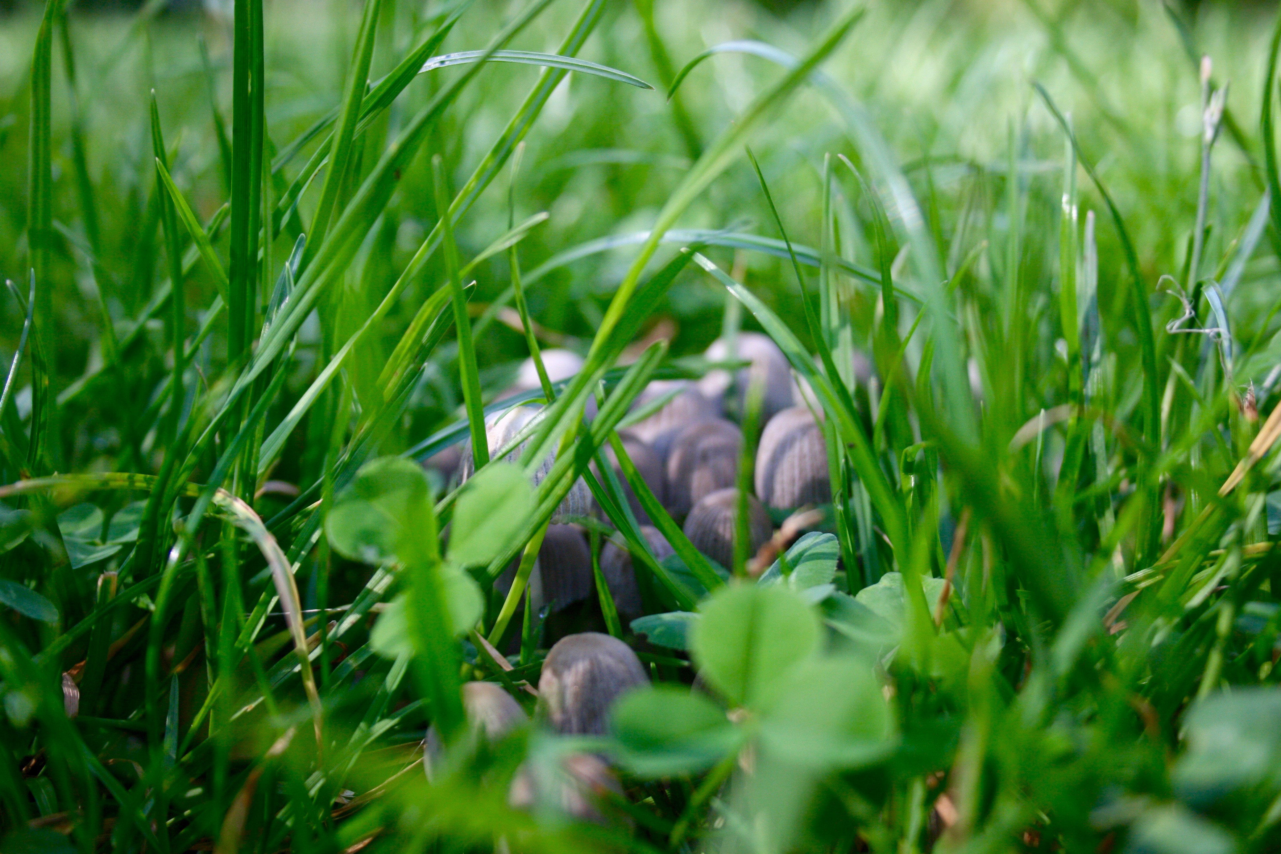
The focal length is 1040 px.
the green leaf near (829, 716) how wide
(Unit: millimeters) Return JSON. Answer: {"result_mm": 15}
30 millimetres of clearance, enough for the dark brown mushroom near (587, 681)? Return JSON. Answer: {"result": true}
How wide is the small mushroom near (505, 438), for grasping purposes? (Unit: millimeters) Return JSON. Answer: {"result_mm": 20}
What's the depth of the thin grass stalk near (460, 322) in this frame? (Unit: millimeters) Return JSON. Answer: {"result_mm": 157}
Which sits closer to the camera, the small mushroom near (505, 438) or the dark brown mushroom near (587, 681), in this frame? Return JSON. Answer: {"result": "dark brown mushroom"}
